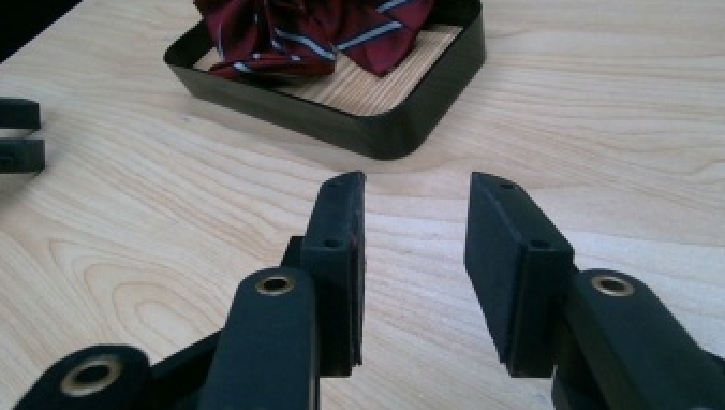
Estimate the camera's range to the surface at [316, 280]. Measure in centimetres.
Around 7.5 centimetres.

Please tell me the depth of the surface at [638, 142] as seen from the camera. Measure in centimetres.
18.9 centimetres, roughly.

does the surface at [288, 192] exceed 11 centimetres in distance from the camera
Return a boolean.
True

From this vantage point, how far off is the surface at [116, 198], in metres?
Approximately 0.284 metres.

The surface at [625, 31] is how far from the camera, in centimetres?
About 22.9 centimetres from the camera.

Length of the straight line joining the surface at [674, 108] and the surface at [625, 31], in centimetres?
Roughly 6.0 centimetres in a straight line.

